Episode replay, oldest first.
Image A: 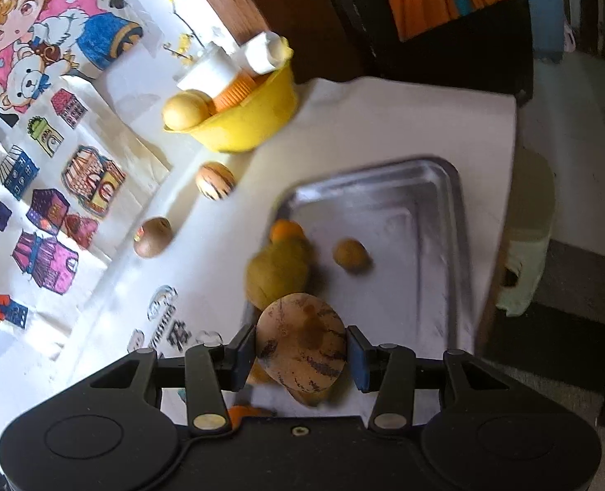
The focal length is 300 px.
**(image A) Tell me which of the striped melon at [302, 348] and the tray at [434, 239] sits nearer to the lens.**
the striped melon

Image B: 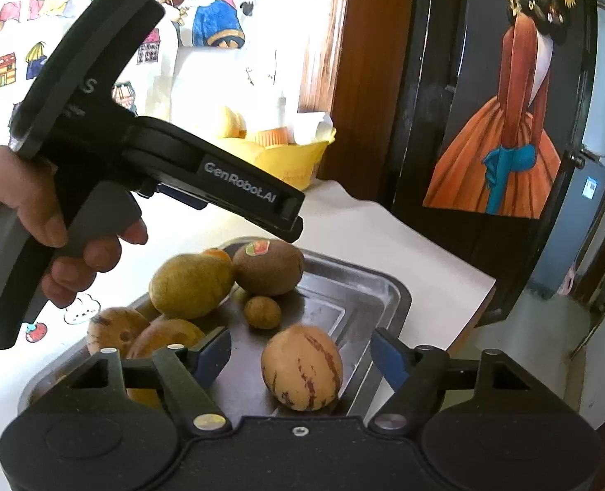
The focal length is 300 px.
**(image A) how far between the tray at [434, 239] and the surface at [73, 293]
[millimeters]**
486 millimeters

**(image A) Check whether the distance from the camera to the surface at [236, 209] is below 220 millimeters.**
no

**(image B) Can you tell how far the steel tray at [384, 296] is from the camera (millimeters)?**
274 millimeters

